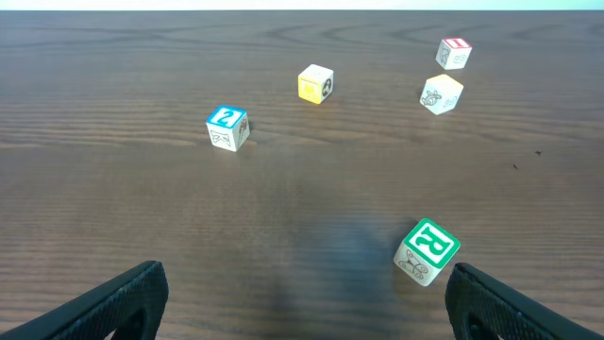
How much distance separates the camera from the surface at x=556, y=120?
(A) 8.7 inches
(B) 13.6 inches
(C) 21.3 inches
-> (B) 13.6 inches
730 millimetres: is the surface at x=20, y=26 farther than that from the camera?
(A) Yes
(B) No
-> (B) No
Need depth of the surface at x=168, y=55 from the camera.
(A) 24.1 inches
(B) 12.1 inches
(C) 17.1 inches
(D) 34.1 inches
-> (C) 17.1 inches
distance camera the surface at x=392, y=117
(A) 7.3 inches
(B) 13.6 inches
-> (B) 13.6 inches
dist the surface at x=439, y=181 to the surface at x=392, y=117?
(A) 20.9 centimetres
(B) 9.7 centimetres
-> (B) 9.7 centimetres
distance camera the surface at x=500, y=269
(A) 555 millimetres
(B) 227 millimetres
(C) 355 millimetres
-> (B) 227 millimetres
